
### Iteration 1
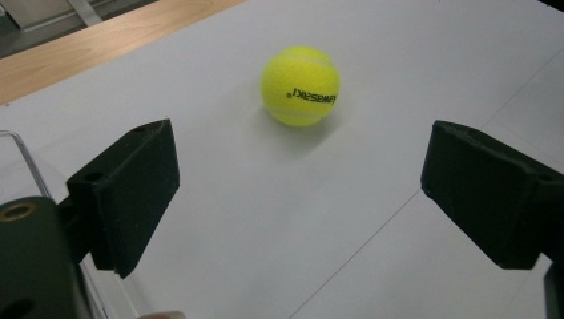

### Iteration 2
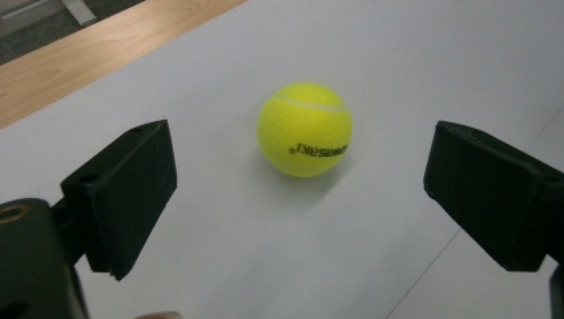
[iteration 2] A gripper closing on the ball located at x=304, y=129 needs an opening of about 2.5 inches.
